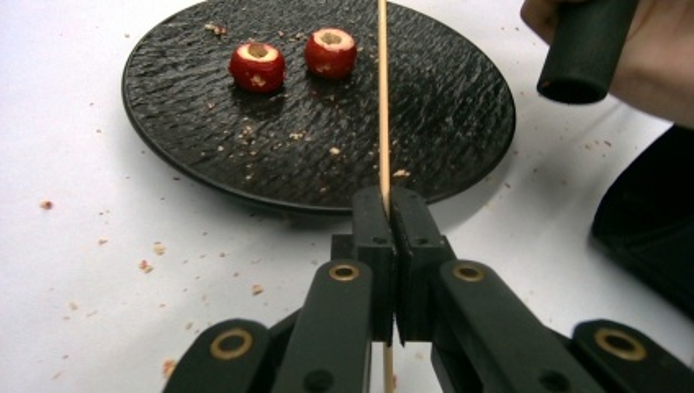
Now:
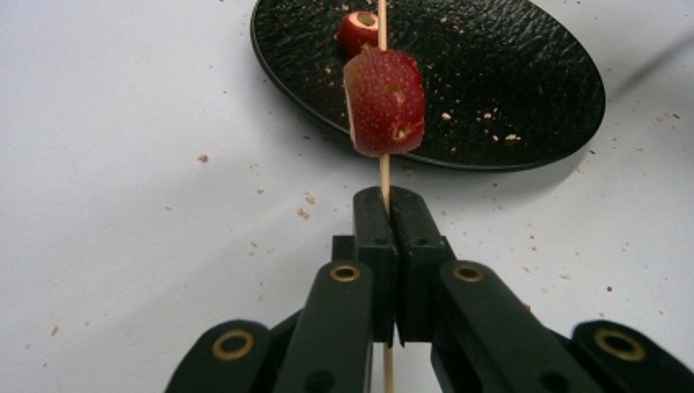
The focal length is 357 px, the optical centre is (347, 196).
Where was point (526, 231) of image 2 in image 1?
hidden
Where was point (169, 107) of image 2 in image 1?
[29, 148]
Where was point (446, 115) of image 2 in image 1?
[334, 150]
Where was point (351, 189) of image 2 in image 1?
[212, 235]
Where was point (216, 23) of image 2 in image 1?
[114, 59]
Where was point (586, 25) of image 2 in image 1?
[522, 51]
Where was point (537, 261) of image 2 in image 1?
hidden
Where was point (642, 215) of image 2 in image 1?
[555, 256]
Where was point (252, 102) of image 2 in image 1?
[128, 141]
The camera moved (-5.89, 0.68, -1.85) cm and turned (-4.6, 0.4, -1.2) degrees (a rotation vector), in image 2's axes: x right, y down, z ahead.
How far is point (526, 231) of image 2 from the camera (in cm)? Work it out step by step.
Match in image 1: hidden, so can't triangulate
Depth ≈ 16.5 cm
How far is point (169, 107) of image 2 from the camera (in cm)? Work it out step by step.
Match in image 1: (29, 148)
Lens distortion: small
With the camera's turn undone = (29, 148) rotated by (4.6, -0.4, 1.2) degrees = (21, 111)
Shift in x = 21 - 169 = -148 px
Pixels from centre = 21 - 347 = -326 px
Depth = (focal length · move right - pixels from centre · move ahead) / shift = (357 · (-5.89) - (-326) · (-1.85)) / (-148) = (-2102.73 - 603.1) / (-148) = -2705.83 / (-148) = 18.3 cm
